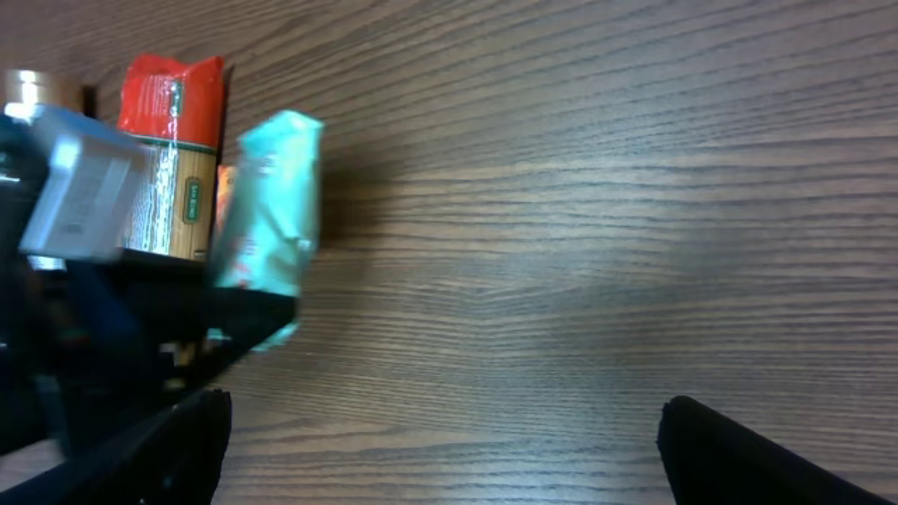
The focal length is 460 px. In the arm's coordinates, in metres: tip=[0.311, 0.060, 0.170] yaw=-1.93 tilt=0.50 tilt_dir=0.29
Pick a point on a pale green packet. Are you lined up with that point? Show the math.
Pale green packet: at (267, 240)
Spot straight below the gripper: (544, 300)
Gap right in the picture ≈ -0.120 m
Gap up in the picture ≈ 0.034 m
Picture right, in the arm's axes = (cos(yaw), sin(yaw)) = (cos(-1.93), sin(-1.93)) = (-0.352, -0.936)
Picture up, in the arm's axes = (-sin(yaw), cos(yaw)) = (0.936, -0.352)
Move = gap right × picture right + gap up × picture up = -0.120 × (-0.352, -0.936) + 0.034 × (0.936, -0.352) = (0.074, 0.100) m
New position = tip + move = (0.311, 0.060) + (0.074, 0.100) = (0.385, 0.160) m
Distance to move = √(0.074² + 0.100²) = 0.124 m
Lined up (within 0.02 m)? 0.124 ≥ 0.02, so no
